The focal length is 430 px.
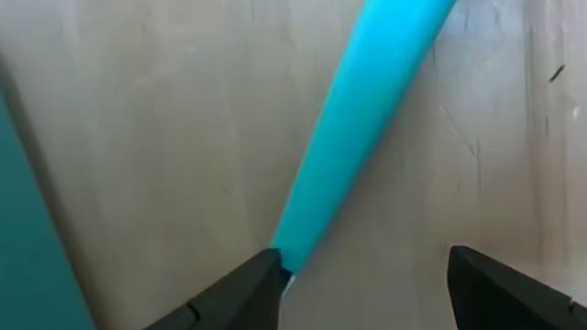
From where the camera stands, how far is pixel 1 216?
0.114 m

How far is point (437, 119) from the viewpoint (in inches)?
4.20

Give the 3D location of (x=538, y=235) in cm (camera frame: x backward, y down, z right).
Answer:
(-10.5, 1.8, 6.3)

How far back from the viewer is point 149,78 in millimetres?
120

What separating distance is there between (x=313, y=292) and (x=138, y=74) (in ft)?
0.250

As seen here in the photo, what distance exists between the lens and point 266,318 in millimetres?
89

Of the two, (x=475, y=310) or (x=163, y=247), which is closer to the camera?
(x=475, y=310)

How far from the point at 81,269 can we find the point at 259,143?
0.068 meters

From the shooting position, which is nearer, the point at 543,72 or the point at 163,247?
the point at 543,72

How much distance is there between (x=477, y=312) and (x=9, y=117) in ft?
0.440

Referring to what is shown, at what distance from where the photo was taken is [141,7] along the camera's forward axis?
0.384ft

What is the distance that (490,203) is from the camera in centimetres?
10.7

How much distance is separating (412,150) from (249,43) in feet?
0.165

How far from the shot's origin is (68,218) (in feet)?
0.428

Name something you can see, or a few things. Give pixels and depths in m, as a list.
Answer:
- long blue stick (366, 96): 0.093 m

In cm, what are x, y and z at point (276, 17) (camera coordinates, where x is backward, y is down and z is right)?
(-11.1, -3.7, -0.4)

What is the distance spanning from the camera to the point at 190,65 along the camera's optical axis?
0.117 m
